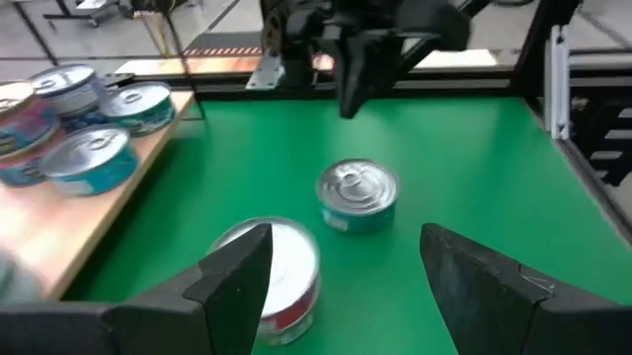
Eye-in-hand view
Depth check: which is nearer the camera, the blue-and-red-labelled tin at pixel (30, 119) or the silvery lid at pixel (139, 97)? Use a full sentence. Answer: Of the blue-and-red-labelled tin at pixel (30, 119) and the silvery lid at pixel (139, 97), the lower depth value goes to the blue-and-red-labelled tin.
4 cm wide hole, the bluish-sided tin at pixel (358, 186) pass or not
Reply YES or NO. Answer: NO
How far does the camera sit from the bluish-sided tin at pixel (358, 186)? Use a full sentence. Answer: Looking through the camera, the bluish-sided tin at pixel (358, 186) is about 32.5 cm away.
